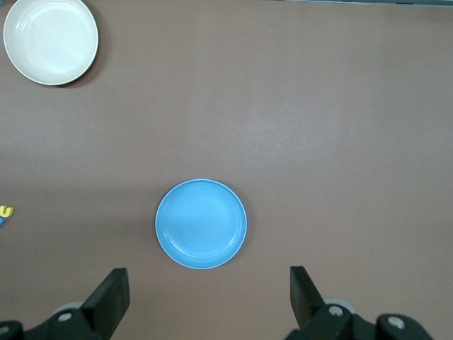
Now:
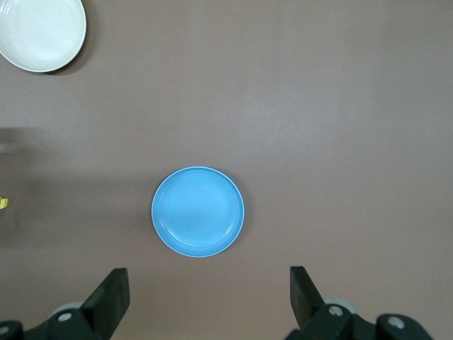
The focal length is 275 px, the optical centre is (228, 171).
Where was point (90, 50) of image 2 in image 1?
[101, 65]
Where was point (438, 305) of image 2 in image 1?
[439, 322]
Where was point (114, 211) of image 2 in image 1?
[118, 221]
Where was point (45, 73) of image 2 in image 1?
[57, 86]
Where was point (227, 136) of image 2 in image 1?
[231, 150]
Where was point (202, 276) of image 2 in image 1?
[203, 288]
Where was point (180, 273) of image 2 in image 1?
[181, 284]
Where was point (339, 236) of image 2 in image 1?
[340, 250]
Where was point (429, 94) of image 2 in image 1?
[426, 113]
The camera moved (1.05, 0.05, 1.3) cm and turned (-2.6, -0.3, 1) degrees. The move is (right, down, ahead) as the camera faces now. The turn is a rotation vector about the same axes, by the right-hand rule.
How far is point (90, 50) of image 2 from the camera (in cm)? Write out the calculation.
In image 1: (101, 65)
Lens distortion: small
Corrected for the turn = (101, 65) rotated by (2.6, 0.3, -1) degrees = (98, 53)
Parallax in x = 98 − 90 = 8 px, too small to triangulate
Depth by eye ≈ 57.7 cm
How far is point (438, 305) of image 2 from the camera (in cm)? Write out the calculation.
In image 1: (439, 322)
Lens distortion: small
Corrected for the turn = (439, 322) rotated by (2.6, 0.3, -1) degrees = (439, 303)
Parallax in y = 303 − 305 = -2 px, too small to triangulate
Depth by eye ≈ 62.2 cm
